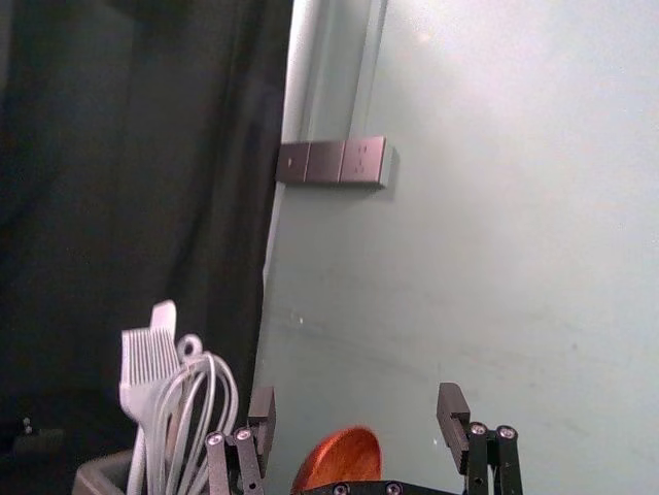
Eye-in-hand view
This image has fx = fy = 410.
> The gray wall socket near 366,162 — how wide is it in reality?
The physical width of the gray wall socket near 366,162 comes out to 8.8 centimeters.
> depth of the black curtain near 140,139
The black curtain near 140,139 appears at a camera distance of 74.7 centimeters.
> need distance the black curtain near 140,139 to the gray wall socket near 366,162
The real-world distance between the black curtain near 140,139 and the gray wall socket near 366,162 is approximately 42.1 centimeters.
